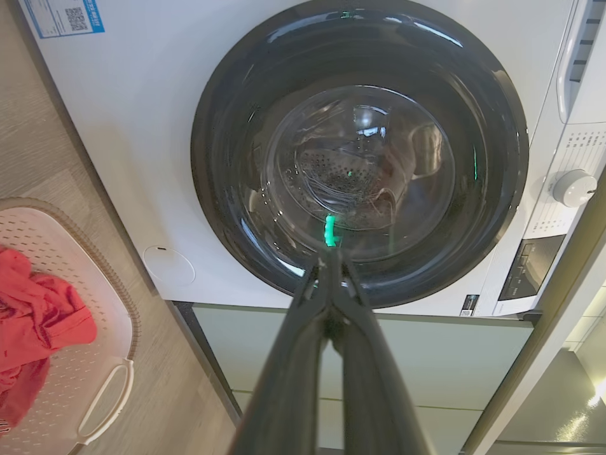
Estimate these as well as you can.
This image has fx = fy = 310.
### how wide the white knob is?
Somewhere near 49 mm.

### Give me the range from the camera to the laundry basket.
It's about 333 mm away.

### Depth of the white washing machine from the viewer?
437 mm from the camera.

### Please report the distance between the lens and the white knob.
417 mm, roughly.

